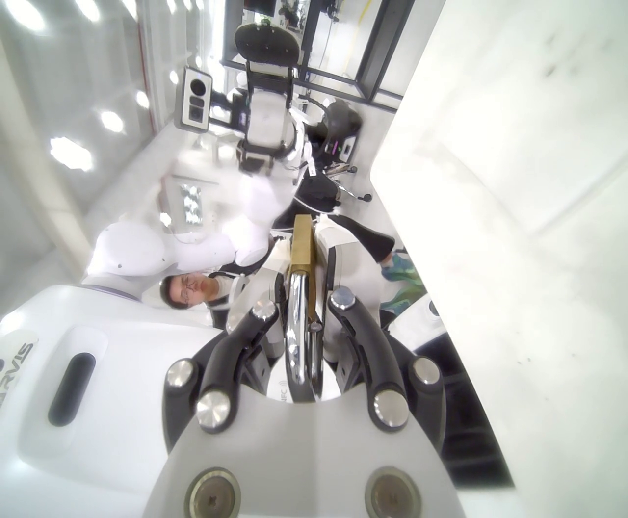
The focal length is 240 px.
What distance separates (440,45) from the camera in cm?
34.3

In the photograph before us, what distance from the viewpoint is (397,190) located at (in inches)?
16.85

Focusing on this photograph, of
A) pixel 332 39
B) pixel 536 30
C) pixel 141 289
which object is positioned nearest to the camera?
pixel 536 30

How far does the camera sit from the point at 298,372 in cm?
8.5

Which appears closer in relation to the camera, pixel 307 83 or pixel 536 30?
pixel 536 30

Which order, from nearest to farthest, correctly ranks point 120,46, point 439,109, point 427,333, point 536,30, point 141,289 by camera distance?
point 536,30 → point 439,109 → point 141,289 → point 427,333 → point 120,46

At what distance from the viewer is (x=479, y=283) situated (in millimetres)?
251

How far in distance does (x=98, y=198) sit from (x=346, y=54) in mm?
4403

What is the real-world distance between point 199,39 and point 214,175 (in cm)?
250.1

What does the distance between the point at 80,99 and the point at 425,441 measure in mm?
4919

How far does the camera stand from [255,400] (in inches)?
2.39

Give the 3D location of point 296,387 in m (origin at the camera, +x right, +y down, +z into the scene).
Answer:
(-0.005, 0.050, 0.084)

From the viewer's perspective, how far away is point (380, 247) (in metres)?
1.126

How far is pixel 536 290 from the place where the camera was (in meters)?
0.196

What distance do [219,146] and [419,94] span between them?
5.231m

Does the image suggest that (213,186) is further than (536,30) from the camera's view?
Yes

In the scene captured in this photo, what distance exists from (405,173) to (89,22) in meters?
4.850

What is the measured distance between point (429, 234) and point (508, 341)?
166mm

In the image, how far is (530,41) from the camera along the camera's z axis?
21.0 centimetres

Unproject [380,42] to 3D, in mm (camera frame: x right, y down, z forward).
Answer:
(316, -935, 1019)

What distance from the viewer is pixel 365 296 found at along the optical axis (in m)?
0.094

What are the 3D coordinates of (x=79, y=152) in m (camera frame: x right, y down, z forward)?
(-3.442, -1.431, 3.255)
